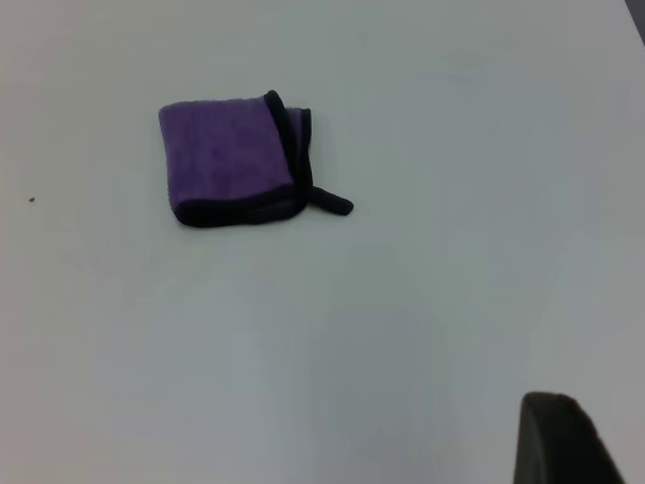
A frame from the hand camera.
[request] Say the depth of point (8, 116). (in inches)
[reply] 24.7
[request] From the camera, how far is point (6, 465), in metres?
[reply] 0.473
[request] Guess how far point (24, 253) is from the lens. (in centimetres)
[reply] 55.7
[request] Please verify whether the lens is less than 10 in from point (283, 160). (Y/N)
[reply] N
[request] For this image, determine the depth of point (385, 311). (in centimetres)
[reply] 53.9
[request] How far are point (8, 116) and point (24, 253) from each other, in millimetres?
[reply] 137
